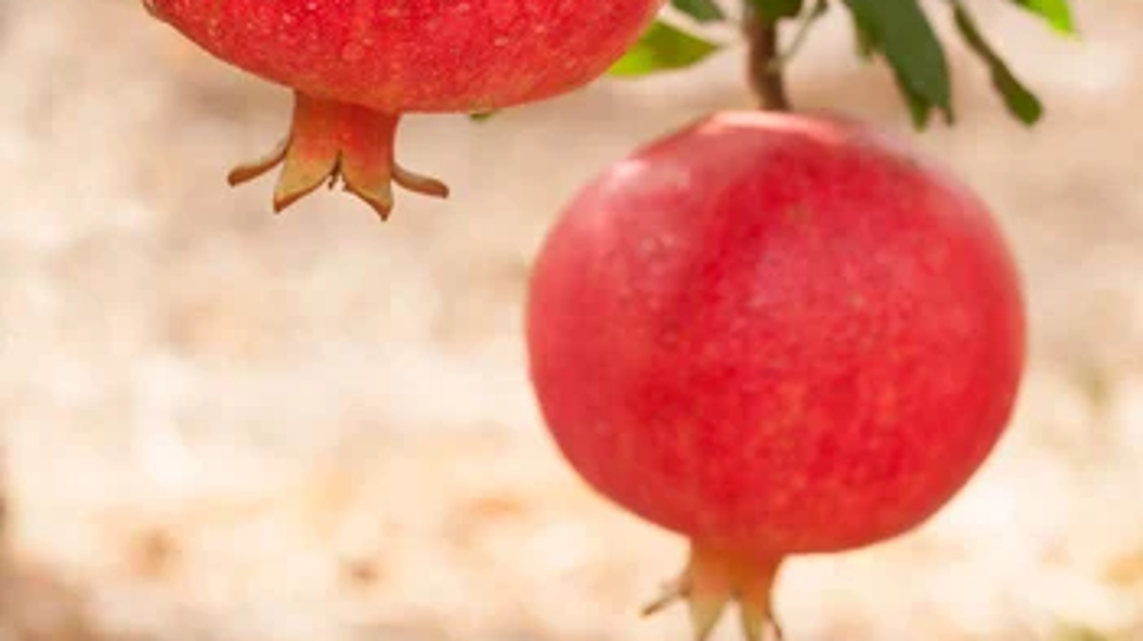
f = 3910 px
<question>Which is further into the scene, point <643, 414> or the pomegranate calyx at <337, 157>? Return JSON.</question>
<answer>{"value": "point <643, 414>"}</answer>
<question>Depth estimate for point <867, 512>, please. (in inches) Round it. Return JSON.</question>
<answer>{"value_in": 30}</answer>
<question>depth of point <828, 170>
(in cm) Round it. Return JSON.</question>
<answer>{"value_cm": 77}</answer>
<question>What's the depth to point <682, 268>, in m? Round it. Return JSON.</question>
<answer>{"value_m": 0.76}</answer>
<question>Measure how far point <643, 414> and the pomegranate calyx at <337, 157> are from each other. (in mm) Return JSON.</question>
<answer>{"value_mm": 166}</answer>
